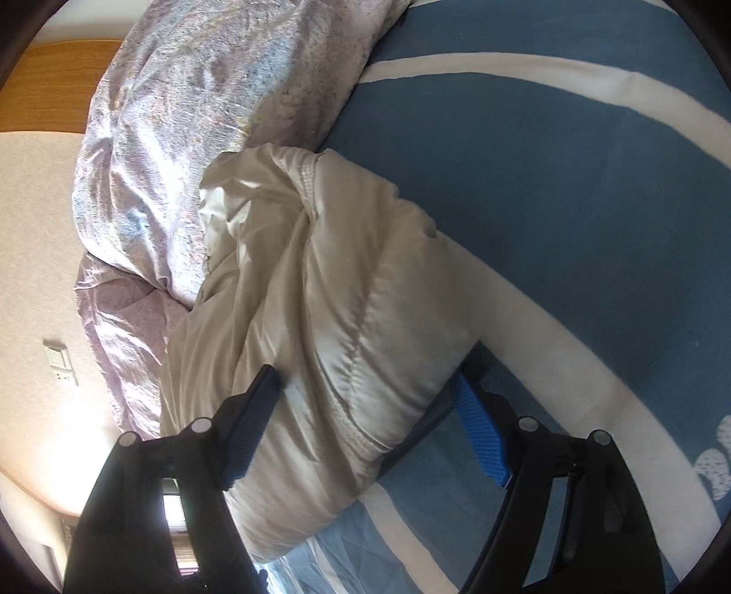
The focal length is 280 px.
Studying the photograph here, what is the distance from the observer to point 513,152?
0.104 meters

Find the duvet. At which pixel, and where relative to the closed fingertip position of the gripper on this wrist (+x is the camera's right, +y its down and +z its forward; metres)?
(205, 136), offset (-0.156, -0.194, 0.079)

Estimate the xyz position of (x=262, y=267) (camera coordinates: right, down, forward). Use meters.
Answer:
(-0.052, -0.016, 0.135)

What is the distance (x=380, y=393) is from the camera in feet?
0.305

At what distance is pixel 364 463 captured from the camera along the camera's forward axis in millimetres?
106

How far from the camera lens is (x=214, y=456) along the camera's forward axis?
0.061 metres

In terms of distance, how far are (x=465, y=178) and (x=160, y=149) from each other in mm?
303

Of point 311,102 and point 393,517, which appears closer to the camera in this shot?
point 393,517

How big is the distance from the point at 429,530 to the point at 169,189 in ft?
1.287

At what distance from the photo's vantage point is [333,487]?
0.104 m

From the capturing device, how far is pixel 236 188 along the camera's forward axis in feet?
0.490

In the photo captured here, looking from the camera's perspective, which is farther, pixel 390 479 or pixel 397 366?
pixel 390 479

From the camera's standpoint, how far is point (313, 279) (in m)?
0.104

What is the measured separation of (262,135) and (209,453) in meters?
0.268

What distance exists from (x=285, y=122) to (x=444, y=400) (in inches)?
10.53

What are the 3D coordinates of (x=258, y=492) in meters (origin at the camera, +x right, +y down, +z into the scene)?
(-0.052, 0.095, 0.105)

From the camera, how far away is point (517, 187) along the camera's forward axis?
0.103m

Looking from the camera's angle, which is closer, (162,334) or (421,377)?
(421,377)
